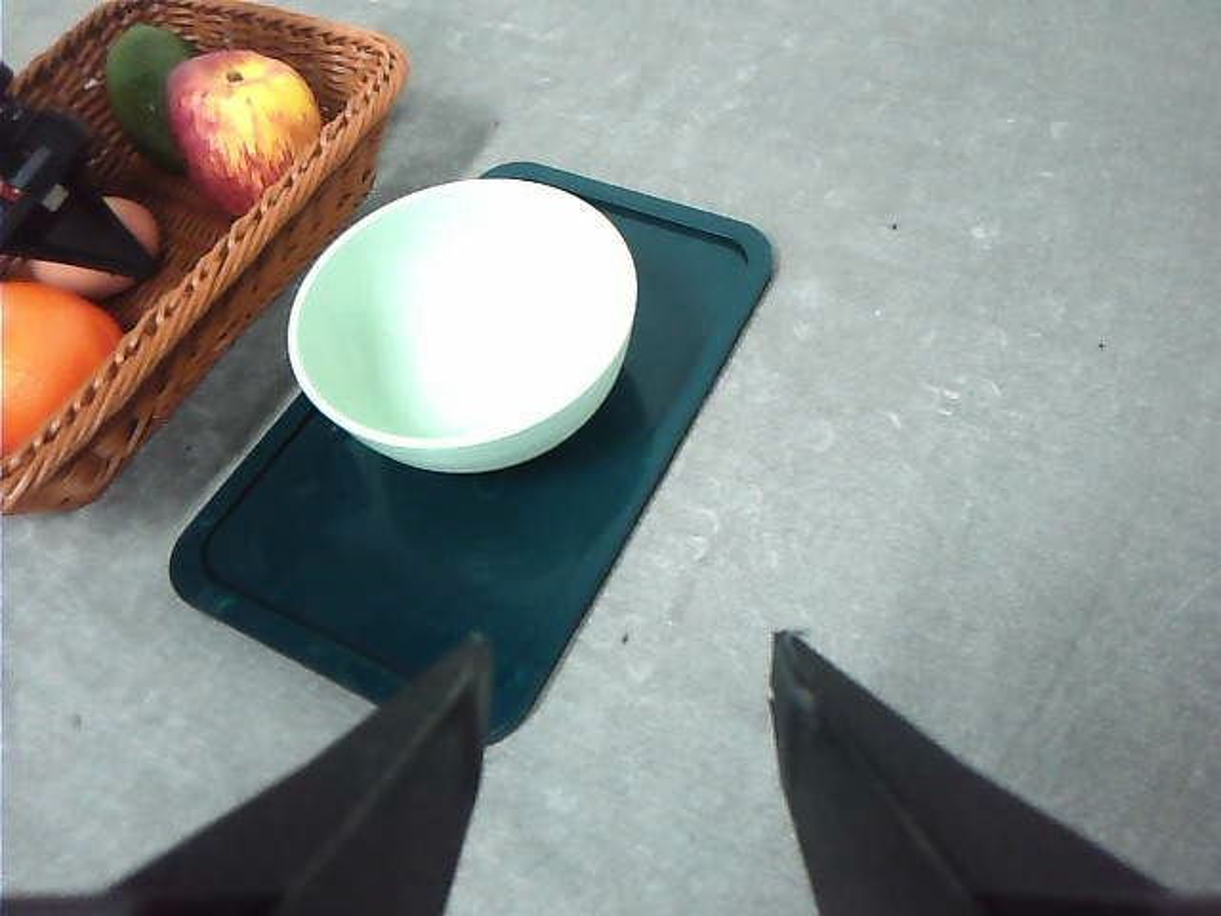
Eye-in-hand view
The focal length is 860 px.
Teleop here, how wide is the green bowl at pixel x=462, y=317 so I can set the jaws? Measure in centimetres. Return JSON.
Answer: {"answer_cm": 12.9}
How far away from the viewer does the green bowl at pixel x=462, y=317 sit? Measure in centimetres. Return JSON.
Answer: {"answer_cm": 38.2}
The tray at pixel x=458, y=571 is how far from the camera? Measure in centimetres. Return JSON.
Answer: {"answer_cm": 33.6}
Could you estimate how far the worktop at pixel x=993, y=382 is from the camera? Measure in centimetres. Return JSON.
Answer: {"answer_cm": 36.3}
